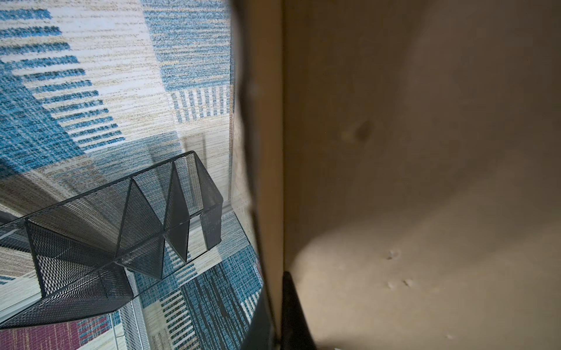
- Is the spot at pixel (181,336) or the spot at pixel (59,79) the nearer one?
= spot at pixel (59,79)
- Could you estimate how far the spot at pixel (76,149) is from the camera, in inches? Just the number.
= 12.5
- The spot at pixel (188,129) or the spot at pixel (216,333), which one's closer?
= spot at pixel (188,129)
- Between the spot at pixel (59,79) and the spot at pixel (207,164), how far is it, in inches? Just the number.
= 11.9
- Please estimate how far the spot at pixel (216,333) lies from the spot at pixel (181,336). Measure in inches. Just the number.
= 3.9
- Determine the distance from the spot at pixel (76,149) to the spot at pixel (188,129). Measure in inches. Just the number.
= 6.8
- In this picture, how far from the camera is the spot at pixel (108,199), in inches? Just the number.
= 17.0
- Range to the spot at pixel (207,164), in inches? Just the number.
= 20.5
